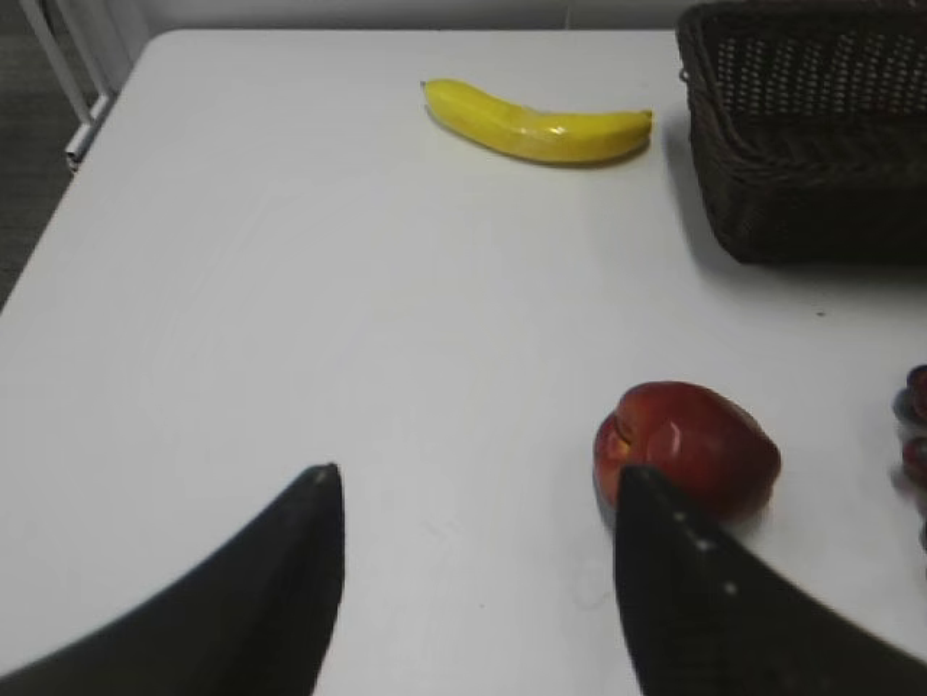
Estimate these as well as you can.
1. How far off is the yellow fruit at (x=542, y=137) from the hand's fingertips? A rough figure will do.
~44 cm
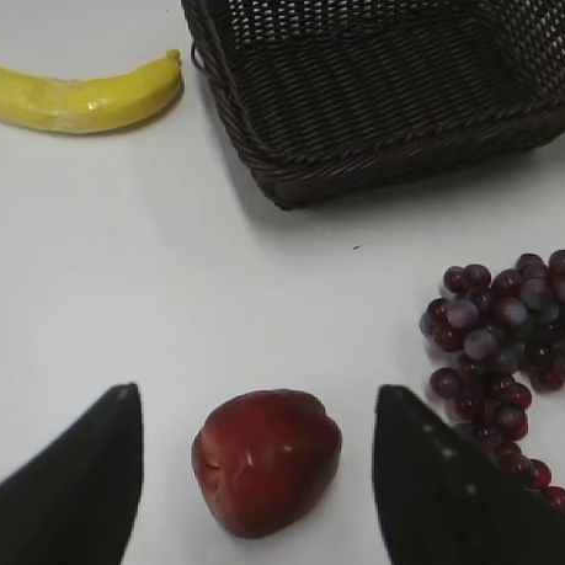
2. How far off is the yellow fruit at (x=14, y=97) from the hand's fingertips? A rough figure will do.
~39 cm
